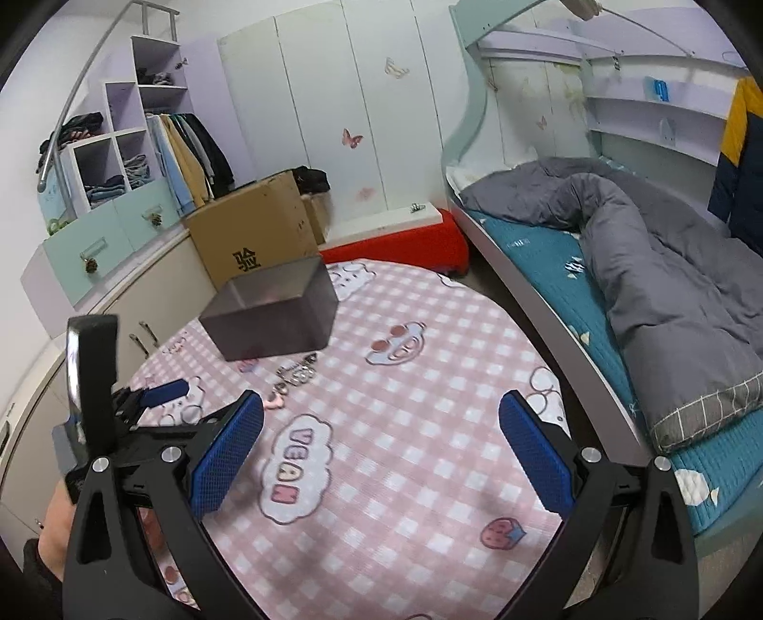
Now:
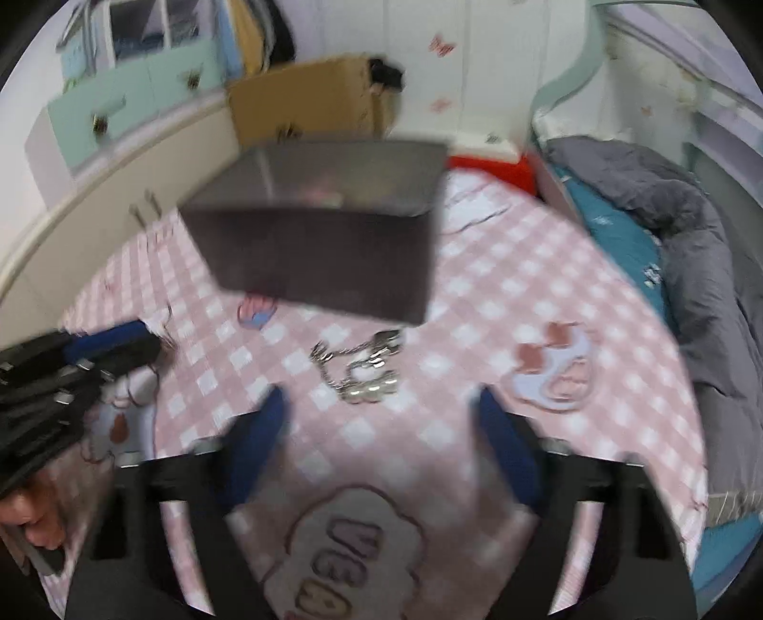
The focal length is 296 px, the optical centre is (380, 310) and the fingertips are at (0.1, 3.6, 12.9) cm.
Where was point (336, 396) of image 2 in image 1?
[289, 385]
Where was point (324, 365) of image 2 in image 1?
[283, 376]
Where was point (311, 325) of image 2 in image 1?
[275, 362]
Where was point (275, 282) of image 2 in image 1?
[254, 350]
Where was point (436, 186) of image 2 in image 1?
[315, 278]
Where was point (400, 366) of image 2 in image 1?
[316, 367]
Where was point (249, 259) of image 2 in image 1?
[240, 341]
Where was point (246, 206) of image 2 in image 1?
[233, 311]
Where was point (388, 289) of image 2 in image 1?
[302, 333]
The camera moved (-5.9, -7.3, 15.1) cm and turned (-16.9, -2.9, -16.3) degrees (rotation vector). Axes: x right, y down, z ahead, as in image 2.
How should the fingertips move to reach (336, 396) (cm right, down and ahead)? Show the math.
In image 1: (289, 385)
Lens distortion: small
Without the rotation = (289, 385) rotated by (16.9, 2.9, 16.3) degrees = (302, 271)
Disparity in y = 271 − 396 = -125 px
Pixels from centre = 271 − 310 = -39 px
Depth = (focal length × move down − pixels from centre × move ahead) ÷ disparity = (296 × (-7.3) − (-39) × 15.1) ÷ (-125) = (-2160.8 − (-588.9)) ÷ (-125) = -1571.9 ÷ (-125) = 12.6 cm
Right of the camera = (x − centre x) × depth ÷ focal length = (336 − 380) × 12.6 ÷ 296 = -1.9 cm
Down from the camera = (y − centre y) × depth ÷ focal length = (396 − 310) × 12.6 ÷ 296 = 3.7 cm
From the fingertips = (right, down, depth) − fingertips = (-1.9, 3.7, 12.6) − (0.1, 3.6, 12.9) = (-2.0, 0.1, -0.3) cm
Between the fingers? maybe
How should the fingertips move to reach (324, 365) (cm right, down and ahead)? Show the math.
In image 1: (283, 376)
Lens distortion: small
Without the rotation = (283, 376) rotated by (16.9, 2.9, 16.3) degrees = (298, 261)
Disparity in y = 261 − 365 = -104 px
Pixels from centre = 261 − 310 = -49 px
Depth = (focal length × move down − pixels from centre × move ahead) ÷ disparity = (296 × (-7.3) − (-49) × 15.1) ÷ (-104) = (-2160.8 − (-739.9)) ÷ (-104) = -1420.9 ÷ (-104) = 13.7 cm
Right of the camera = (x − centre x) × depth ÷ focal length = (324 − 380) × 13.7 ÷ 296 = -2.6 cm
Down from the camera = (y − centre y) × depth ÷ focal length = (365 − 310) × 13.7 ÷ 296 = 2.5 cm
From the fingertips = (right, down, depth) − fingertips = (-2.6, 2.5, 13.7) − (0.1, 3.6, 12.9) = (-2.7, -1.1, 0.8) cm
Between the fingers? maybe
